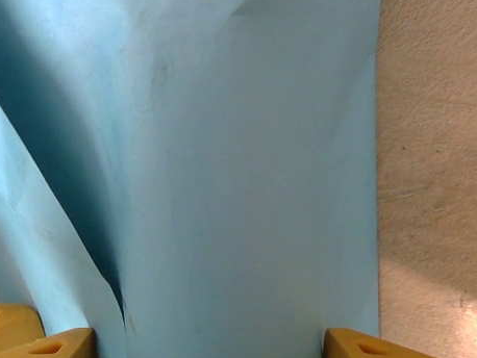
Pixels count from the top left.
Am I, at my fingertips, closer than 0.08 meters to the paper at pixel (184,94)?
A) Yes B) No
A
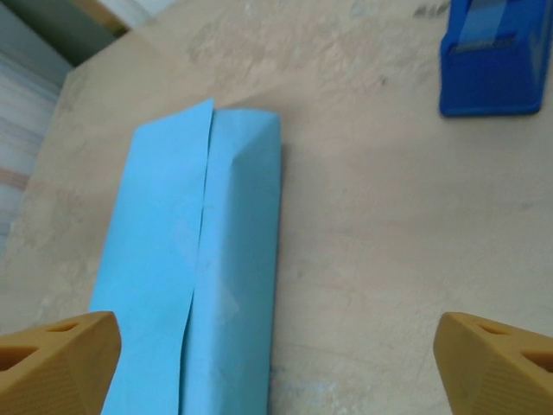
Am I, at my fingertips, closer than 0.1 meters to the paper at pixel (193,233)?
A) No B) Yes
A
